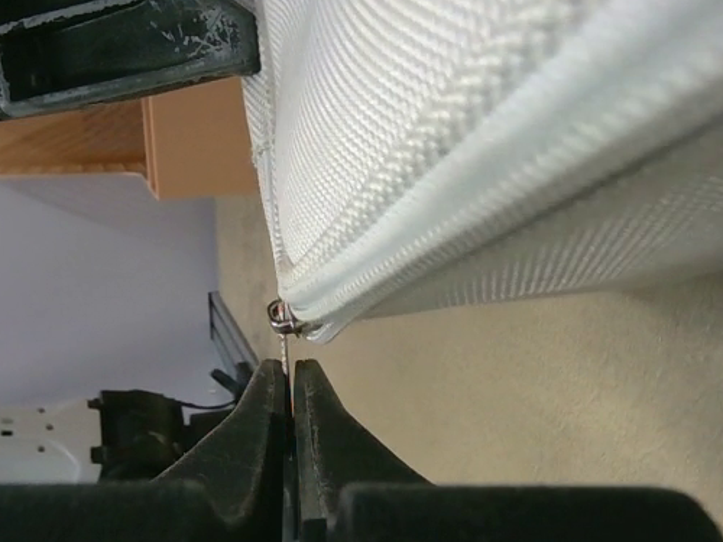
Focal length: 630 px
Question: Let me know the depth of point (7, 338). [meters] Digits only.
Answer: 0.712

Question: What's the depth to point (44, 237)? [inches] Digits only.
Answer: 27.5

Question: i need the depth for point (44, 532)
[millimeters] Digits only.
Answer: 30

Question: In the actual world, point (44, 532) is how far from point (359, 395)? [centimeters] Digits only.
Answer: 32.0

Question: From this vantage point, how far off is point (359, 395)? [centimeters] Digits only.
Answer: 34.5

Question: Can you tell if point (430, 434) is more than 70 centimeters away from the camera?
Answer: no

